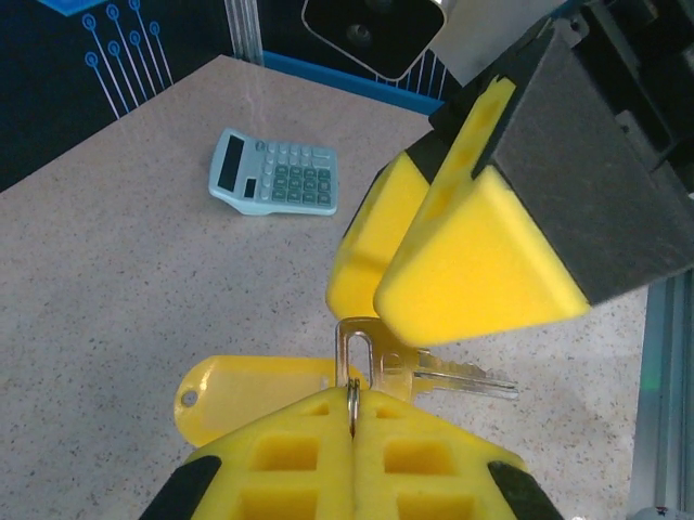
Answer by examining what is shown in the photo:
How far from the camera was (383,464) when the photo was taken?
0.208 feet

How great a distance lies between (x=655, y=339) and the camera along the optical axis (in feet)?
1.288

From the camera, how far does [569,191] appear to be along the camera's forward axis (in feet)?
0.269

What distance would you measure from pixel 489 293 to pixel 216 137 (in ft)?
1.860

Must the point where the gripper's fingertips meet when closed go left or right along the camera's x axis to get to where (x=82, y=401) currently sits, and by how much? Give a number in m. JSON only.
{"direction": "left", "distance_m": 0.219}

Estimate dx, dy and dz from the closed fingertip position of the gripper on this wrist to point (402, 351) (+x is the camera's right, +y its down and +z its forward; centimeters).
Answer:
(1.3, -1.1, 1.3)

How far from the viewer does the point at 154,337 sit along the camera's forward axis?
384 mm

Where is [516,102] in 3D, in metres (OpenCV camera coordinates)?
(0.033, -0.031, 0.083)

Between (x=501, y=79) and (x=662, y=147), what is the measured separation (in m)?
0.041

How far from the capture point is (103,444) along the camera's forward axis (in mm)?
324

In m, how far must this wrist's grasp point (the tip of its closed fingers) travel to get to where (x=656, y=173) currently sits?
0.087

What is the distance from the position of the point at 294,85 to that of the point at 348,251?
60.6 centimetres

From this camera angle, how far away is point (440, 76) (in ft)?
2.098

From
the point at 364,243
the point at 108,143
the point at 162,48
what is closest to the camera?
the point at 364,243

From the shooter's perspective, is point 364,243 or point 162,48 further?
point 162,48

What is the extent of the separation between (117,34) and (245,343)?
467mm

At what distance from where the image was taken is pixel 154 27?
60.0 cm

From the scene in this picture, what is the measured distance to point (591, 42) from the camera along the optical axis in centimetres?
10.0

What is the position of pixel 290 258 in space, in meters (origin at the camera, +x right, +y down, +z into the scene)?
(-0.060, -0.001, 0.446)

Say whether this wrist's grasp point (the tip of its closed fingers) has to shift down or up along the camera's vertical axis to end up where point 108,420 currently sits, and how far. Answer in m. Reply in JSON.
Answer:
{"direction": "down", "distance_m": 0.096}

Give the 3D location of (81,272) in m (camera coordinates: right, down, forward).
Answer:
(-0.271, 0.013, 0.428)

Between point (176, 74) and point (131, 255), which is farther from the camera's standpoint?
point (176, 74)

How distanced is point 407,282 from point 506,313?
0.068ft

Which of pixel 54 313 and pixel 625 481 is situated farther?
pixel 54 313

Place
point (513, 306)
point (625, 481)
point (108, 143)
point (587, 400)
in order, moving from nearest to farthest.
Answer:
point (513, 306)
point (625, 481)
point (587, 400)
point (108, 143)

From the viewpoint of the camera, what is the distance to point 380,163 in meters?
0.550

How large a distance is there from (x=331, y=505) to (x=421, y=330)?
0.149 ft
